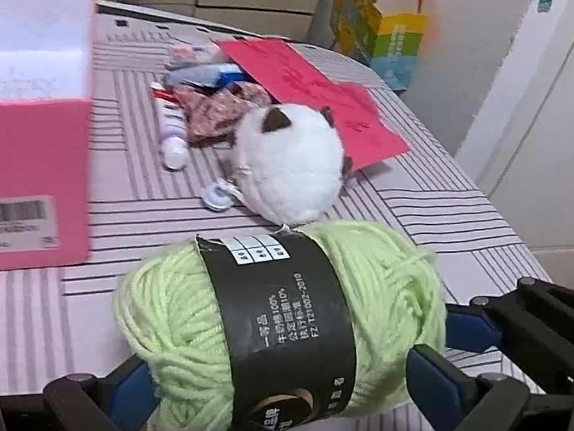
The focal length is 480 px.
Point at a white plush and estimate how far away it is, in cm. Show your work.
Position in the image: (287, 167)
Opposite edges: (231, 165), (343, 165)
Size in pixels = 343 - 231 = 112 px
True size ≈ 7.5 cm
Depth = focal length × true size / size in pixels = 480 × 7.5 / 112 = 32.1 cm
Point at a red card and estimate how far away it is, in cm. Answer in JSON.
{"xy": [273, 63], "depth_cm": 41.1}
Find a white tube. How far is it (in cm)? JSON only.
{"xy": [170, 115], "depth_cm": 37.2}
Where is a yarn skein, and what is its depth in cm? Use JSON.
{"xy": [167, 309], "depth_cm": 14.2}
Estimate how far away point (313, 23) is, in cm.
125.9
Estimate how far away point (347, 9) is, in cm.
92.8
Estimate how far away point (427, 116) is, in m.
0.906
